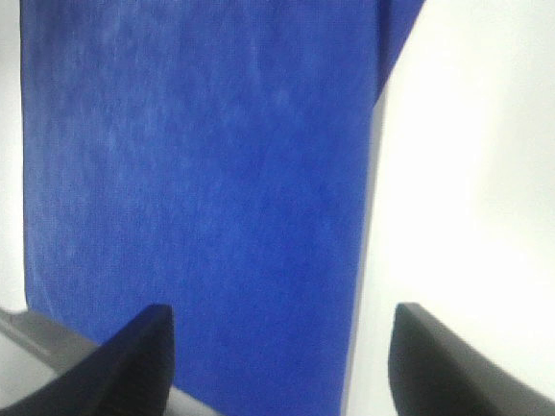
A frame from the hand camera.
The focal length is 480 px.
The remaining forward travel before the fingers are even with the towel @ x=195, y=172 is 22.6 centimeters.
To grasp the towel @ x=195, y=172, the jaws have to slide left.
